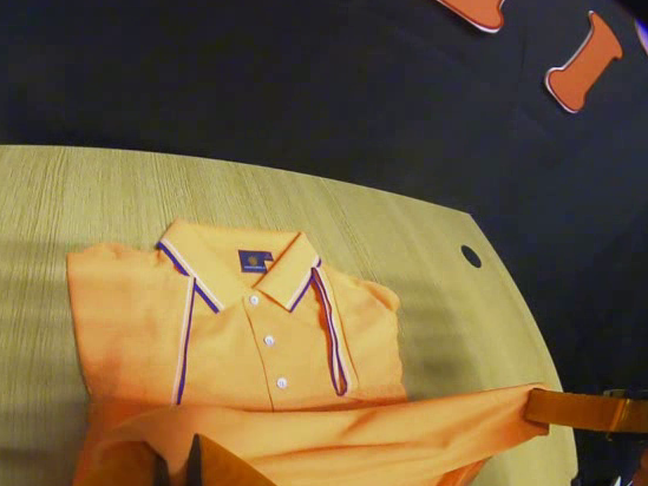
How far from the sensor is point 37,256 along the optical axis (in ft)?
0.900

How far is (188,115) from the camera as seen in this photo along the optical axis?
435 millimetres

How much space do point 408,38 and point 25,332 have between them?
1.880ft

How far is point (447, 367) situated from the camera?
17.48 inches

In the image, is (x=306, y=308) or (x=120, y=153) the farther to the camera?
(x=120, y=153)

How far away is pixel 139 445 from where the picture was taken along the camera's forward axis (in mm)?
112

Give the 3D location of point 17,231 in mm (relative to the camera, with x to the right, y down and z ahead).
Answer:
(-295, -22, 281)

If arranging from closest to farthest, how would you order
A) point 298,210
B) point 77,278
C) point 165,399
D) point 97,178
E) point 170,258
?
point 165,399, point 77,278, point 170,258, point 97,178, point 298,210

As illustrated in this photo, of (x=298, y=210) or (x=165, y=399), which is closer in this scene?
(x=165, y=399)

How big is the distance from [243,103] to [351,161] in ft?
0.689

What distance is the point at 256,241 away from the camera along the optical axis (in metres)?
0.426

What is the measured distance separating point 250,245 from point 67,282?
0.203m

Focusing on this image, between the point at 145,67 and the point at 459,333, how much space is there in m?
0.554

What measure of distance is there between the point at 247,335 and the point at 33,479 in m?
0.227

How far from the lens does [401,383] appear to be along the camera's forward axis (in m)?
0.370

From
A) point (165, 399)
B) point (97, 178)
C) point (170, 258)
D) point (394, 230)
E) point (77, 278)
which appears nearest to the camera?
point (165, 399)

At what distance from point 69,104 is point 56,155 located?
0.282ft

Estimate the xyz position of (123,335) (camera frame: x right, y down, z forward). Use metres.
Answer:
(-0.157, 0.084, 0.261)

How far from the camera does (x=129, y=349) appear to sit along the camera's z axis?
0.832ft

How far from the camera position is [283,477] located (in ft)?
0.617

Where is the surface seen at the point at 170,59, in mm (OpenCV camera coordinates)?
(-149, -246, 363)

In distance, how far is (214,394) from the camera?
0.265 meters
